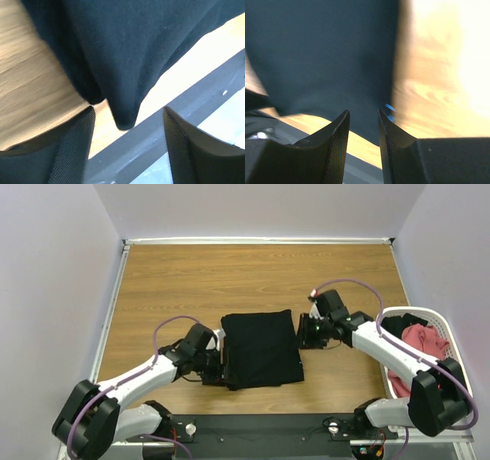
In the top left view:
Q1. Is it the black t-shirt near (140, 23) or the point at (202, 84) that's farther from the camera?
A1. point at (202, 84)

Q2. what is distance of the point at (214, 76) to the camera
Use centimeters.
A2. 30.2

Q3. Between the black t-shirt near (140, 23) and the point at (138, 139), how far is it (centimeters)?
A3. 16.6

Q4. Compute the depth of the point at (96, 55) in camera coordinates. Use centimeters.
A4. 13.1

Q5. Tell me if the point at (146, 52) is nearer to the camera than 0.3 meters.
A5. Yes.

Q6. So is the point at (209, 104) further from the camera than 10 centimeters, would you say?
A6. Yes.

